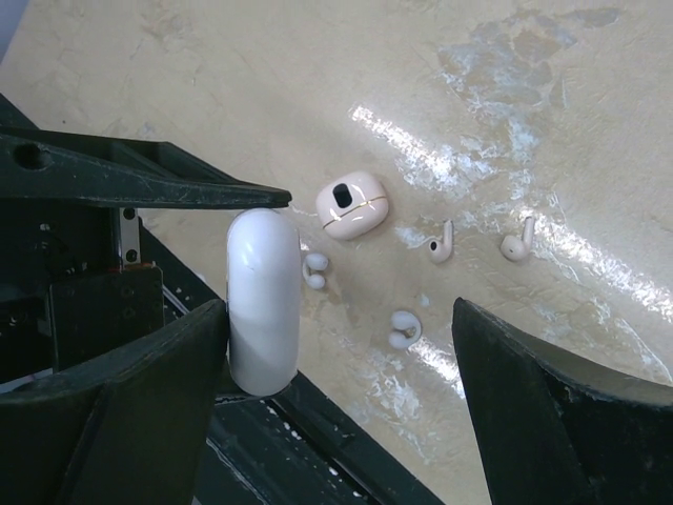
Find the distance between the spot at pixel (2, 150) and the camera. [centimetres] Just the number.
12.2
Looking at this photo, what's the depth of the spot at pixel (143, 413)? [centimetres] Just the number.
8.5
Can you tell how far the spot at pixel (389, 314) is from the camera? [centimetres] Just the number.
31.2
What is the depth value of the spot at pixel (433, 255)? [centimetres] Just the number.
28.9
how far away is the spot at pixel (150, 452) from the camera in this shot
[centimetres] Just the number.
8.8
